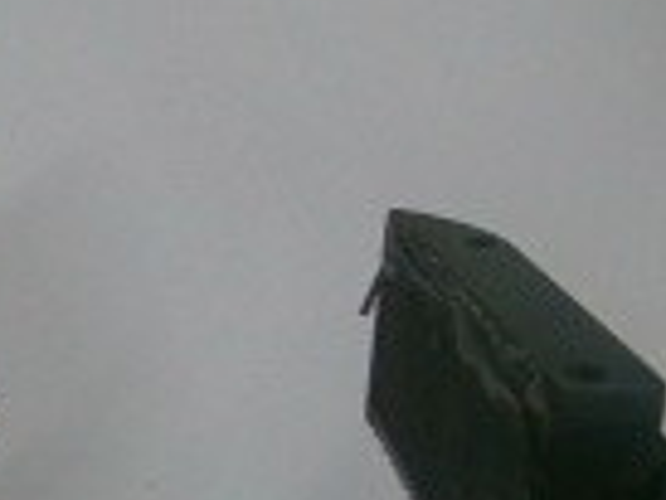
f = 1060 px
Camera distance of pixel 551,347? 8.9 cm
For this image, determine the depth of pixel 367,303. 18.9 cm
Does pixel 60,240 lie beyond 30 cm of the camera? No
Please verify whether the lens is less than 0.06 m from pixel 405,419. No
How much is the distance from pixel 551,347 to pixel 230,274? 9.8 cm
